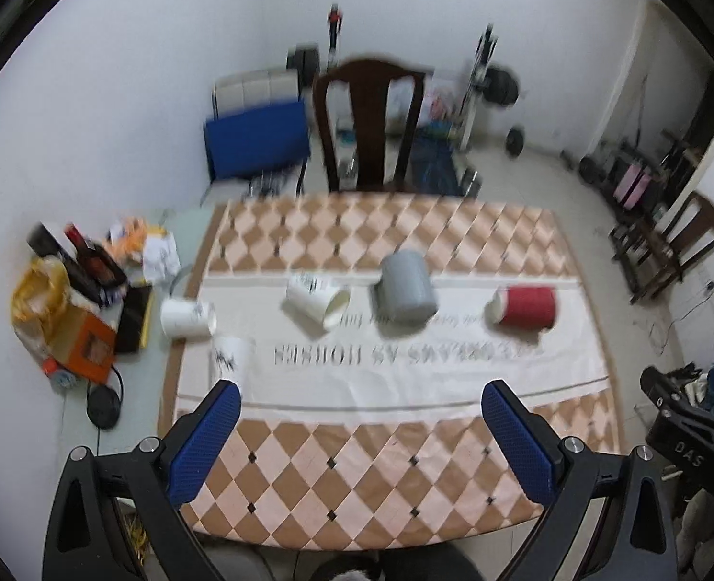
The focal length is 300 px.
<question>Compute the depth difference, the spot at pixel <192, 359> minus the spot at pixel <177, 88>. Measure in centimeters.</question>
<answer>Approximately -27.1 centimeters.</answer>
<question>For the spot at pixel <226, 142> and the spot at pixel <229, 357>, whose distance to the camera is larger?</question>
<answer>The spot at pixel <226, 142>.</answer>
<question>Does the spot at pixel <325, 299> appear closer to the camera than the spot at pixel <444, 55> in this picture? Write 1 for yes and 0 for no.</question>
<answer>1</answer>
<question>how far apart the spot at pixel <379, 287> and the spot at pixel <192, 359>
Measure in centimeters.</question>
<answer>Approximately 36.5 centimeters.</answer>
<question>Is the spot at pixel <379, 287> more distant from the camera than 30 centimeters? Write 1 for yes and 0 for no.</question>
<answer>1</answer>
